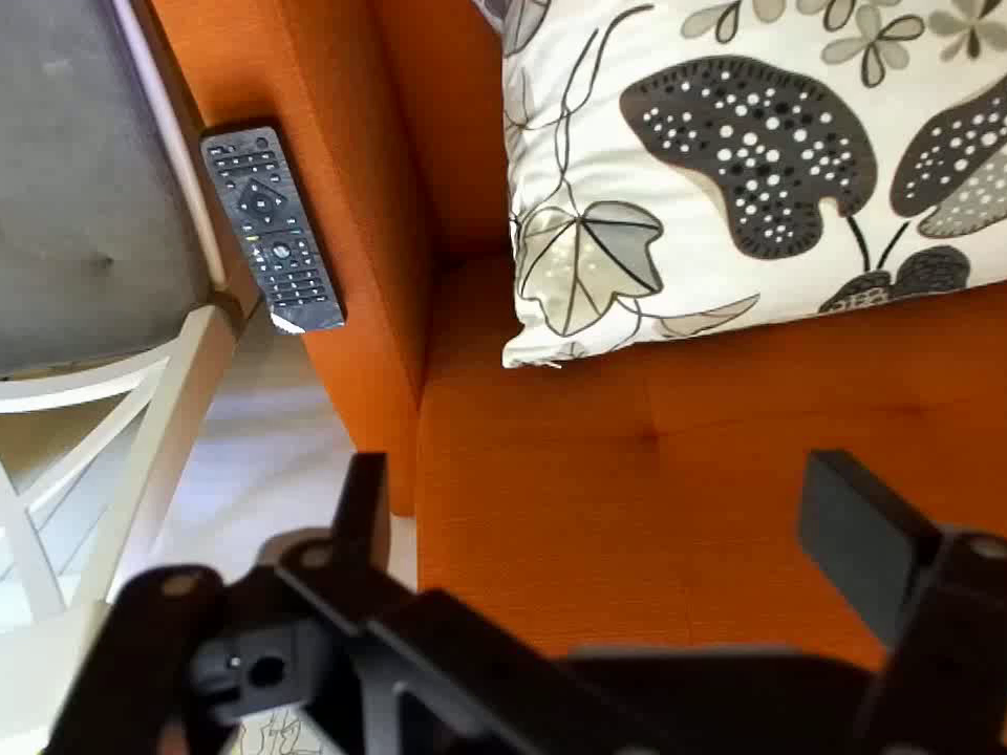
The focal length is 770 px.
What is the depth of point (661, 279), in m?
0.52
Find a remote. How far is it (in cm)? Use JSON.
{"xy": [247, 160], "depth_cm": 49.2}
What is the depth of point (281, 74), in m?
0.49
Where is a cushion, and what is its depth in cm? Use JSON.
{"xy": [765, 181], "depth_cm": 48.1}
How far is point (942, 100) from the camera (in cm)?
44.7
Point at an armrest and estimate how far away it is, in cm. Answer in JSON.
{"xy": [279, 56], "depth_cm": 48.1}
